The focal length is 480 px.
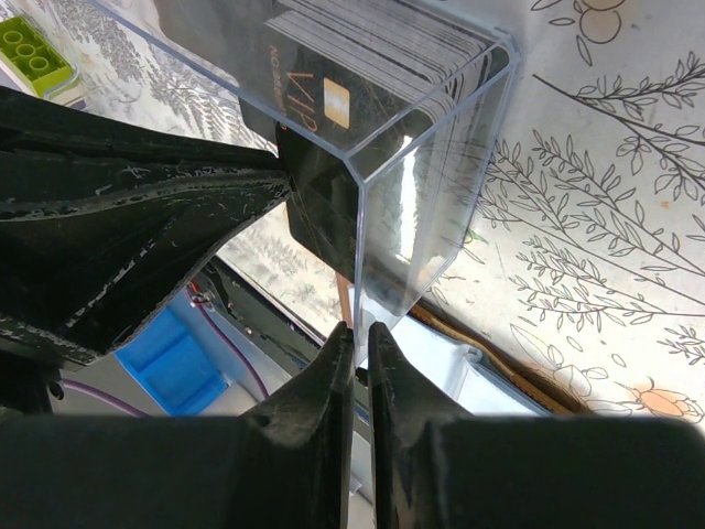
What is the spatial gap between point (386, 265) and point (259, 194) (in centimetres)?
4.5

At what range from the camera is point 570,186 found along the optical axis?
0.132 meters

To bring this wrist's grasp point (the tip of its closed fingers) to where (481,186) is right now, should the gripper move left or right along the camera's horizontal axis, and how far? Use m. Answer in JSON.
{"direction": "right", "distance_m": 0.040}

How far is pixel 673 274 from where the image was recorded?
0.126 meters

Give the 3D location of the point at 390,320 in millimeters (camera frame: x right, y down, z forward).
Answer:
(14, 20, 171)

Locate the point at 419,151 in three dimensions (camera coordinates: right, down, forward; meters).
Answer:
(0.015, -0.026, 0.108)

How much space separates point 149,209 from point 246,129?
127 mm

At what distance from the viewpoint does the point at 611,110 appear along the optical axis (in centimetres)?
11.1

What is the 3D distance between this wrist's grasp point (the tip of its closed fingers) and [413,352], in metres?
0.107

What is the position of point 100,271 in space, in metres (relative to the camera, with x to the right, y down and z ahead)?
(-0.069, 0.002, 0.131)

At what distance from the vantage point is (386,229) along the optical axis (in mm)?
125

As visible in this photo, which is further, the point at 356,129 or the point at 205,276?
the point at 205,276

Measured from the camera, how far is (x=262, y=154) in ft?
0.499

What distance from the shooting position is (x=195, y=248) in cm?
15.1

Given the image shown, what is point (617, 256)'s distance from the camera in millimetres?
135

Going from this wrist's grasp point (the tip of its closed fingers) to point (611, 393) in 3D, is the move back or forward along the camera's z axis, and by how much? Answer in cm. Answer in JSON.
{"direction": "forward", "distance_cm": 2.5}

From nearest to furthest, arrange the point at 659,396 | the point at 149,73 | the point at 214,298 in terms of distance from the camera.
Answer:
the point at 659,396 → the point at 149,73 → the point at 214,298

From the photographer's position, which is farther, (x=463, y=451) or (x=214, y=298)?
(x=214, y=298)

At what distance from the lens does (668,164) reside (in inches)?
4.31

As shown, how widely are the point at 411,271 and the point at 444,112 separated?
0.062 metres

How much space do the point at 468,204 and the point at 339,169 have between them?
1.94 inches

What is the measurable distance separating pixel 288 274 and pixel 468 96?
0.785 feet

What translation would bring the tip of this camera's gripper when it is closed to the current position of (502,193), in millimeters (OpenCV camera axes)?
(45, -43, 2)

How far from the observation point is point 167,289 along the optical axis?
0.494ft

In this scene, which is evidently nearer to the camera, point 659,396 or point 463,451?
point 463,451

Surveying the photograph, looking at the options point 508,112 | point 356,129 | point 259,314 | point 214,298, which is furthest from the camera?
point 214,298

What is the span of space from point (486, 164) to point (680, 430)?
123 millimetres
